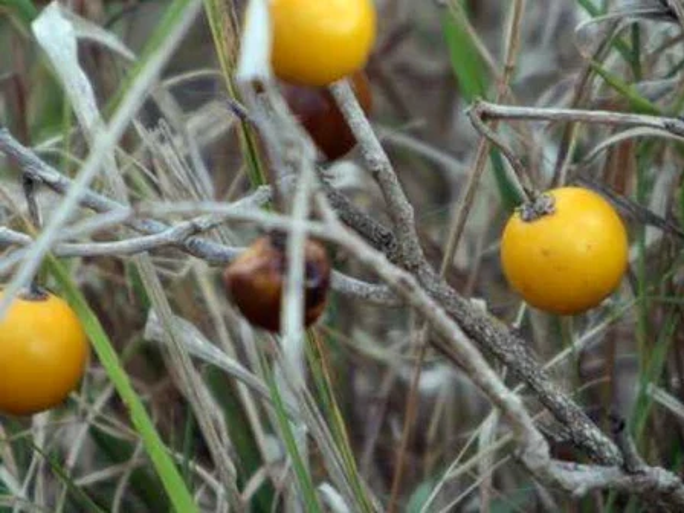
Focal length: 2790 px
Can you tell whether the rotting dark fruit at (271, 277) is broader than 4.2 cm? no
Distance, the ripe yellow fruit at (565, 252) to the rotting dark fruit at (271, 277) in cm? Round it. Estimated: 9 cm.
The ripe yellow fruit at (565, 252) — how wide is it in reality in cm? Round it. About 3 cm, judging by the image.
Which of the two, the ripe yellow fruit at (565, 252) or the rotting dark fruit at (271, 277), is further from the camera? That would be the ripe yellow fruit.
